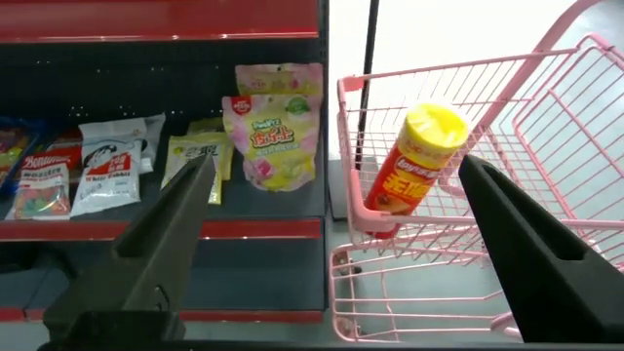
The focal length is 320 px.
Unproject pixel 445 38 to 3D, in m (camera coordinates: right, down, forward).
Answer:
(0.870, -0.886, 2.068)

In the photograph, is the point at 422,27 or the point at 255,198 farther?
the point at 422,27

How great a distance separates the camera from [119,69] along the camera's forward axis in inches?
27.36

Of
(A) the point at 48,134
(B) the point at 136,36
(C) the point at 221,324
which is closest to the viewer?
(B) the point at 136,36

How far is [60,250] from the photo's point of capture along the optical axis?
101.7 cm

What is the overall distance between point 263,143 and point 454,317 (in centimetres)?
79.5

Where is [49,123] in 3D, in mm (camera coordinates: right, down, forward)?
(-637, -128, 781)

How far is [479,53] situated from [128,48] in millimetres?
1987

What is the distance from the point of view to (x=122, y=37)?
1.018 feet

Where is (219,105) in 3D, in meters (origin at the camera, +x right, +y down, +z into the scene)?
(-0.216, -0.167, 0.767)

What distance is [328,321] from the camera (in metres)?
0.93

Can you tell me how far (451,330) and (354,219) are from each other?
77.4 centimetres

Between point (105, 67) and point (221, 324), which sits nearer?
point (105, 67)

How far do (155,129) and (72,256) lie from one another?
57.8cm

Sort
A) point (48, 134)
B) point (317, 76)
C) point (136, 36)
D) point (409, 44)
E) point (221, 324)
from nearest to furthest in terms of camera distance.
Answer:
point (136, 36)
point (317, 76)
point (48, 134)
point (221, 324)
point (409, 44)

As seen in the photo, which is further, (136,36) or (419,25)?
(419,25)

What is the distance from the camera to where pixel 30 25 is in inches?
12.48

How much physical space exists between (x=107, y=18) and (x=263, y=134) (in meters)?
0.30

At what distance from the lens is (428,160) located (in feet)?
1.11

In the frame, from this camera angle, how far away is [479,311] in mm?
978

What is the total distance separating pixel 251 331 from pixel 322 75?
0.73 metres

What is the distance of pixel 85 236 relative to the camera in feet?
2.10

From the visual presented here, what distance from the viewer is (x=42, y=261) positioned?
39.13 inches
